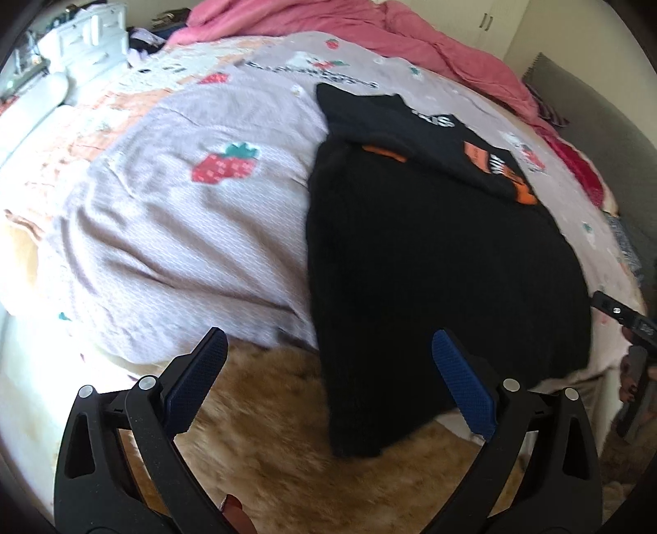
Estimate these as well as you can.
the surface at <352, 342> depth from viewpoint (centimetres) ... 13.4
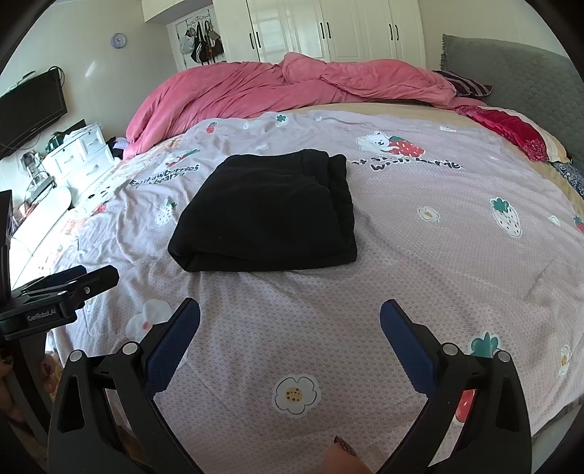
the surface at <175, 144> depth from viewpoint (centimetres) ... 78.6
